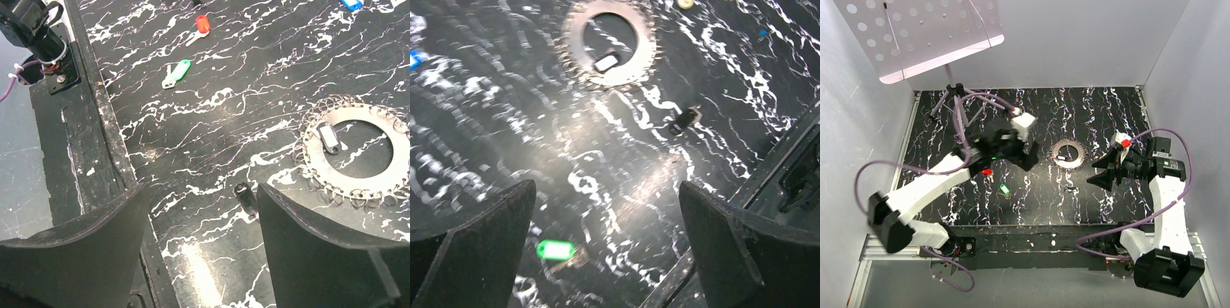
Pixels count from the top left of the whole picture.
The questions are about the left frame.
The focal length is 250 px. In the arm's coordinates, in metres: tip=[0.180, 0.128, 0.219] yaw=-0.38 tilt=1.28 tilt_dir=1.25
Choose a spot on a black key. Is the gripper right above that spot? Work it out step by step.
Black key: at (245, 195)
Going straight down, the gripper lands at: (234, 233)
Error right in the image ~ 0.017 m
Error up in the image ~ 0.049 m
Image right, in the arm's axes = (cos(yaw), sin(yaw)) = (cos(-0.38), sin(-0.38)) = (0.929, -0.371)
Image up, in the arm's axes = (-sin(yaw), cos(yaw)) = (0.371, 0.929)
Move = error right * image right + error up * image up = 0.017 * (0.929, -0.371) + 0.049 * (0.371, 0.929) = (0.034, 0.039) m
Goal = tip + move = (0.180, 0.128) + (0.034, 0.039) = (0.214, 0.167) m
Distance to move = sqrt(0.034**2 + 0.039**2) = 0.052 m
Lined up (within 0.02 m)? 0.052 >= 0.02, so no
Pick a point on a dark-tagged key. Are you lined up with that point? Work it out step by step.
Dark-tagged key: at (328, 138)
Going straight down, the gripper lands at: (234, 233)
Error right in the image ~ 0.138 m
Error up in the image ~ 0.123 m
Image right, in the arm's axes = (cos(yaw), sin(yaw)) = (cos(-0.38), sin(-0.38)) = (0.929, -0.371)
Image up, in the arm's axes = (-sin(yaw), cos(yaw)) = (0.371, 0.929)
Move = error right * image right + error up * image up = 0.138 * (0.929, -0.371) + 0.123 * (0.371, 0.929) = (0.174, 0.063) m
Goal = tip + move = (0.180, 0.128) + (0.174, 0.063) = (0.354, 0.191) m
Distance to move = sqrt(0.174**2 + 0.063**2) = 0.185 m
Lined up (within 0.02 m)? 0.185 >= 0.02, so no
